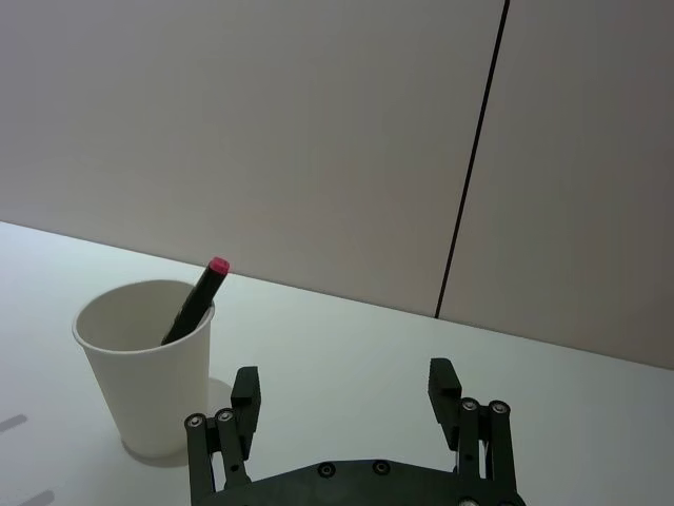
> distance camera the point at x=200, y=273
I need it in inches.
21.2 in.
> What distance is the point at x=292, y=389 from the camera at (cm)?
38.3 cm.
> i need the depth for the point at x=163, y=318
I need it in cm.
32.5 cm.
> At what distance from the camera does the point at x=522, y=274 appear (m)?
0.442 m.
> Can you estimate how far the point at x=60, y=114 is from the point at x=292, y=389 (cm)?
44.2 cm.
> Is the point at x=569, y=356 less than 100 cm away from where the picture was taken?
Yes.
